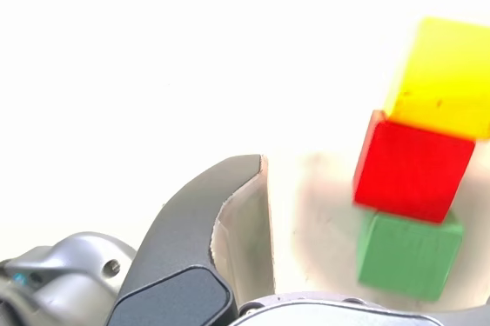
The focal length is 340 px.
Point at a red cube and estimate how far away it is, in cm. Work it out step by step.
Location: (411, 168)
Endpoints: (395, 214), (423, 131)
Apparent size = √((423 - 395)² + (214 - 131)²) = 88 px
True size ≈ 3.6 cm
Distance from the camera = focal length × true size / apparent size = 340 × 3.6 / 88 = 13.9 cm
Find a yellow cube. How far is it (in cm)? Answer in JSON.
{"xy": [463, 69], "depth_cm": 11.0}
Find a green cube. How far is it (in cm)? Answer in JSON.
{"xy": [407, 255], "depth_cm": 14.8}
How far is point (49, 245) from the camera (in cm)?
27.2
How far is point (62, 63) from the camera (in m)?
0.212
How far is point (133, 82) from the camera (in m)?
0.204
